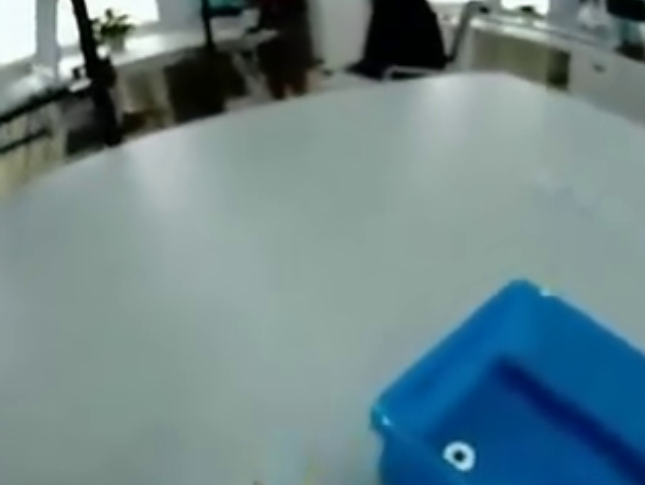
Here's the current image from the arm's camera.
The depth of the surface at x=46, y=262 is 0.35 meters.
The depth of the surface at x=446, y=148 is 0.53 meters.
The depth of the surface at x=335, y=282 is 0.31 meters.
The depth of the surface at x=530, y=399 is 0.21 meters.
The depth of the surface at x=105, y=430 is 0.20 meters.
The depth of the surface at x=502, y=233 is 0.36 meters.
